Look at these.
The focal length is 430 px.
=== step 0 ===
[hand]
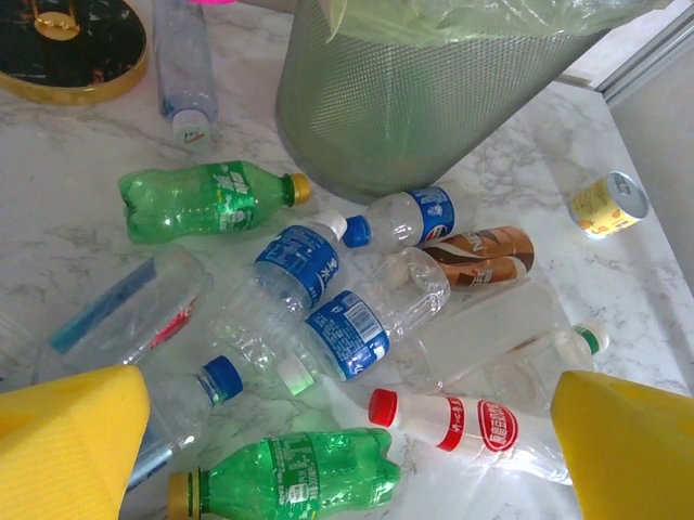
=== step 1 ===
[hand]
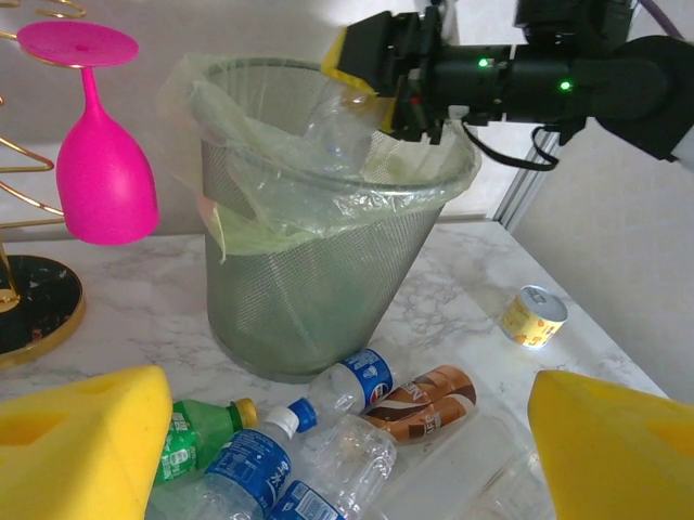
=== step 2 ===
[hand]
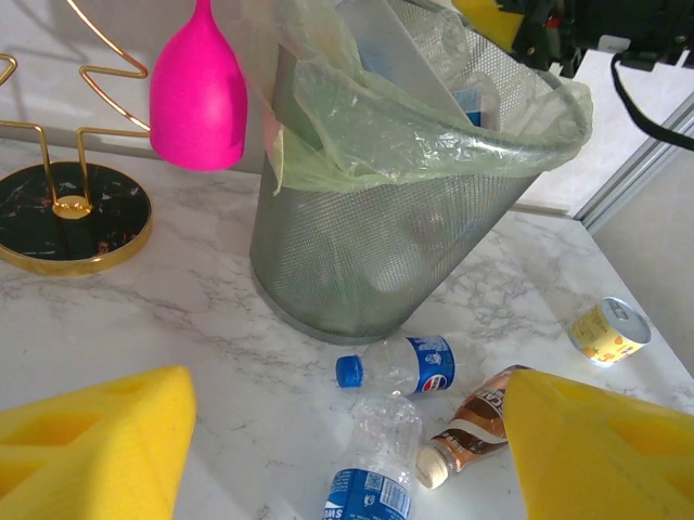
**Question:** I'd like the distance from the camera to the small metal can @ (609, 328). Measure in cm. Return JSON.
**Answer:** {"value_cm": 54.2}

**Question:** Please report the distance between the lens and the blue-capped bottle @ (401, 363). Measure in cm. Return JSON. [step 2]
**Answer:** {"value_cm": 41.4}

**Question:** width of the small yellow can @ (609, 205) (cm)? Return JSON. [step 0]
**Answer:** {"value_cm": 9.7}

